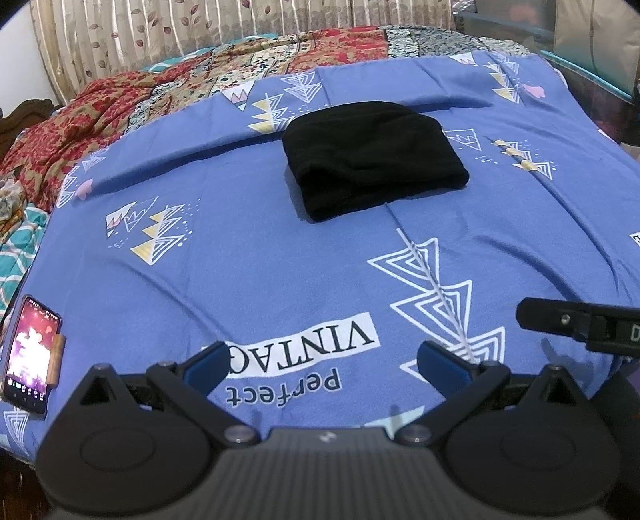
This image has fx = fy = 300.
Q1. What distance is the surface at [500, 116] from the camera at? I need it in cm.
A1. 50.1 centimetres

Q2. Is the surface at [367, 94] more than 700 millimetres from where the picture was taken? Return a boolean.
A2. false

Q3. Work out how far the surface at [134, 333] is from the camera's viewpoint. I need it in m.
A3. 0.274 metres

